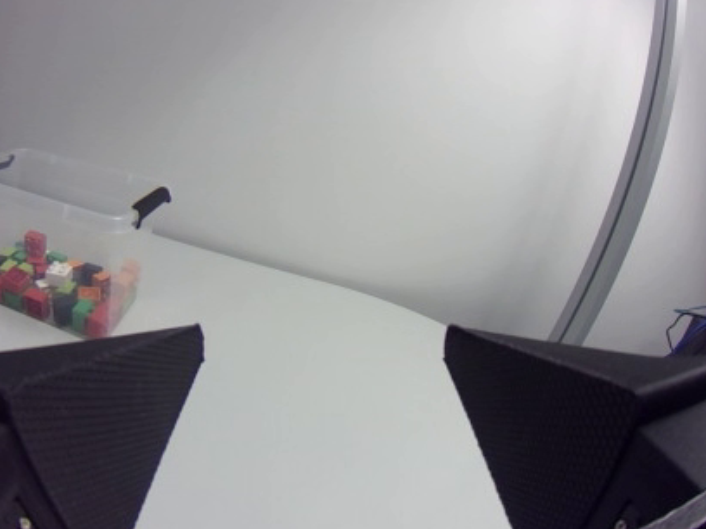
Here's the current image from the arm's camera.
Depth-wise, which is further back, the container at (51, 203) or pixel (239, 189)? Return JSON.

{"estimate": "pixel (239, 189)"}

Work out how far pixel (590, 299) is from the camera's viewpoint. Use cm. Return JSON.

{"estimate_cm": 62.9}

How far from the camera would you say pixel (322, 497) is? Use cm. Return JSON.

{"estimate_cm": 33.8}

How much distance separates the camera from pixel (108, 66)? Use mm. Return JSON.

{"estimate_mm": 621}

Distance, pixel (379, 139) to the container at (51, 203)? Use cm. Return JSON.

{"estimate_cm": 58.7}

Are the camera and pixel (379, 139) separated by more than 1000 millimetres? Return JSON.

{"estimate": false}

